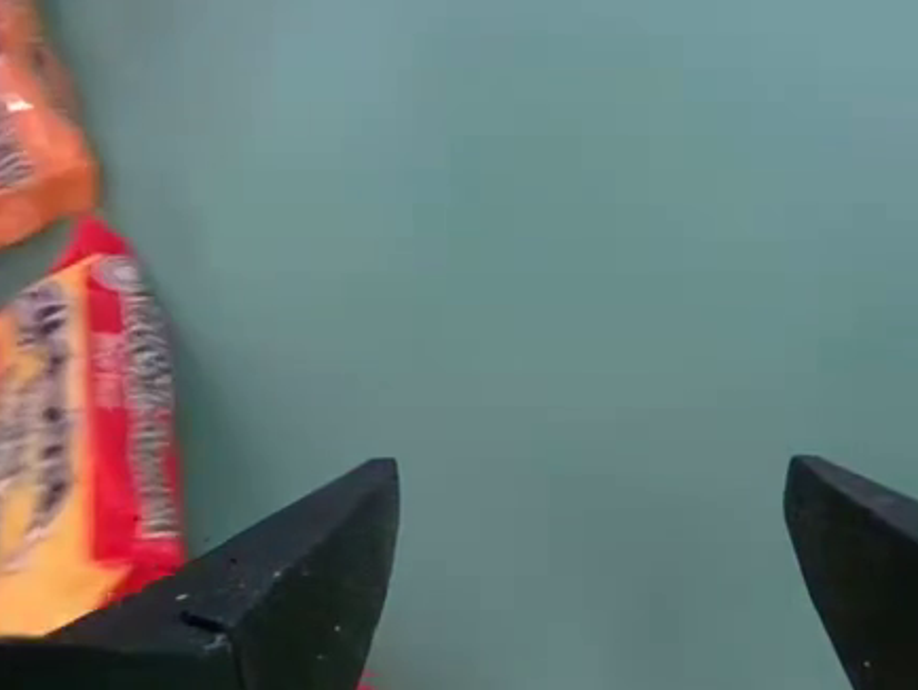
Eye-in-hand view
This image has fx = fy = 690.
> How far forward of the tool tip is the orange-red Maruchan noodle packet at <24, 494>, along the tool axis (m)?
0.03 meters
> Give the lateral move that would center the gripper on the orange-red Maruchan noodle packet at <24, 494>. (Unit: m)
0.12 meters to the left
